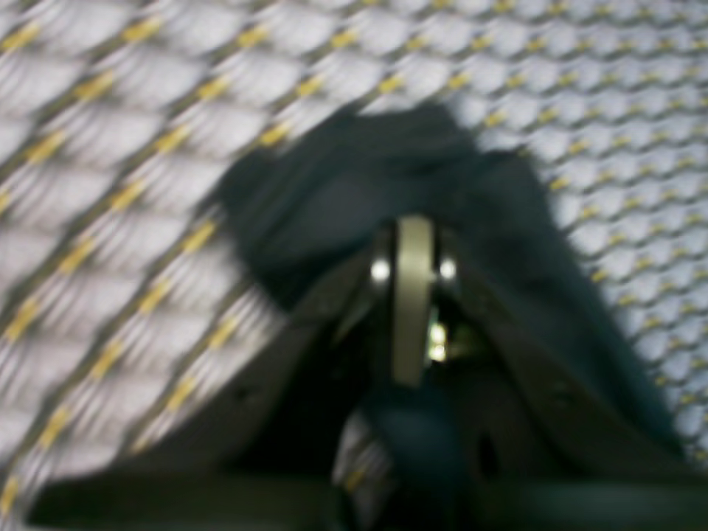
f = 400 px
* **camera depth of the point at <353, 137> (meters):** 0.18
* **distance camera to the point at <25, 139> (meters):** 0.15
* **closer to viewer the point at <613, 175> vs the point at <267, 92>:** point at <267, 92>
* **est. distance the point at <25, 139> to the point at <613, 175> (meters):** 0.28
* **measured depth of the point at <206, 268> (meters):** 0.16
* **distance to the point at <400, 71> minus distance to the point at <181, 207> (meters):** 0.03
